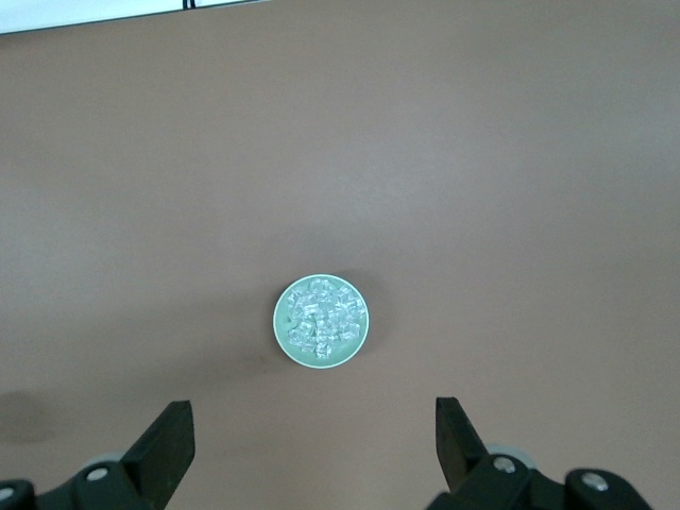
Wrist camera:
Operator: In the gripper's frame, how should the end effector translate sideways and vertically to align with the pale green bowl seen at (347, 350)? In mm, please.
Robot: 23 right, then 123 down
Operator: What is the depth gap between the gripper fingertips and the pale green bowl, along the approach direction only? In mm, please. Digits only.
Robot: 415
